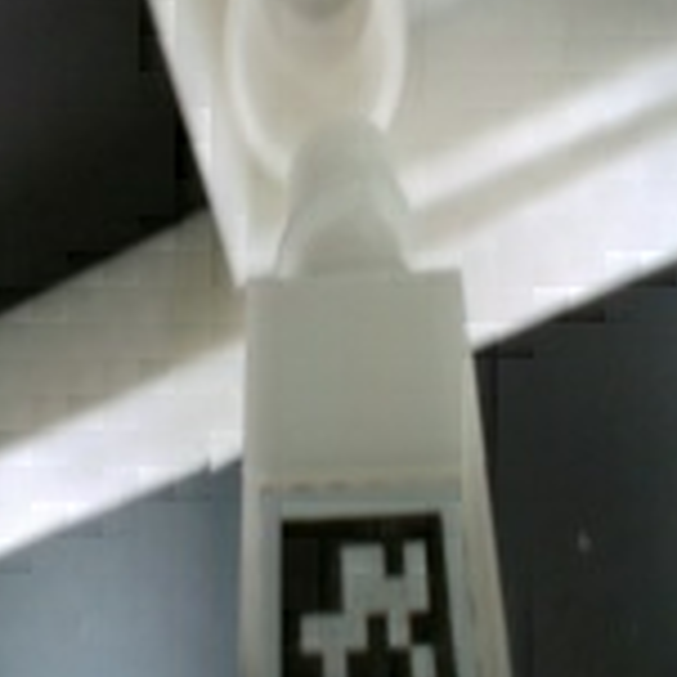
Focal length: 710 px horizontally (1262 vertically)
What's the z-distance of pixel 230,132 from the camera, in cm? Digits only.
14.0
Between pixel 674,535 and pixel 159,307, what's closest to the camera?
pixel 159,307
Which is the far one, pixel 553,244 or pixel 486,446?
pixel 486,446
